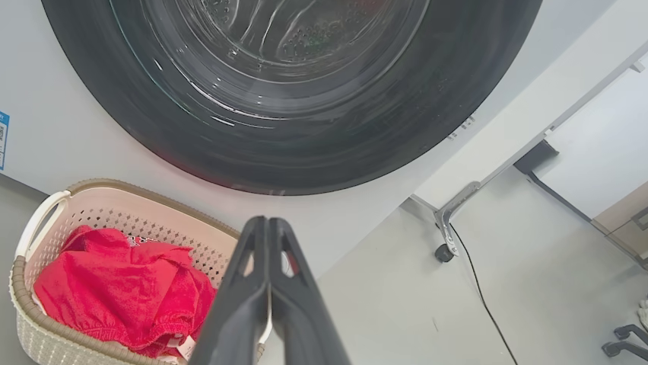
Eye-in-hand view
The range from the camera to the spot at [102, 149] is seventeen inches.
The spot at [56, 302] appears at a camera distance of fourteen inches.
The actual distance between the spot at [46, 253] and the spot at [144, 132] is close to seven inches.
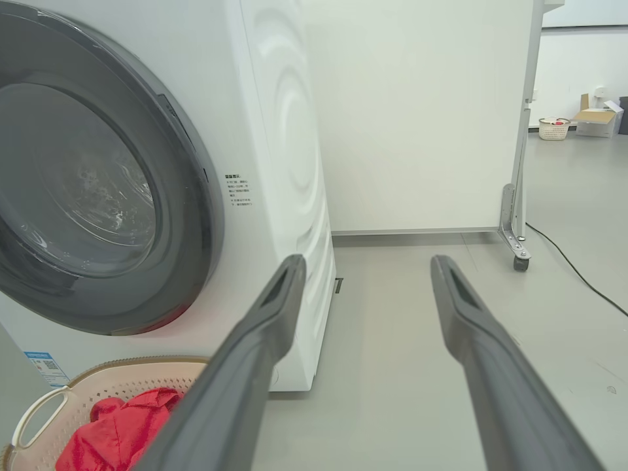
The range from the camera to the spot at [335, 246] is forty-eight inches.
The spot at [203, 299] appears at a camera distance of twenty-two inches.
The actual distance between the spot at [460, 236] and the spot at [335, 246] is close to eighteen inches.
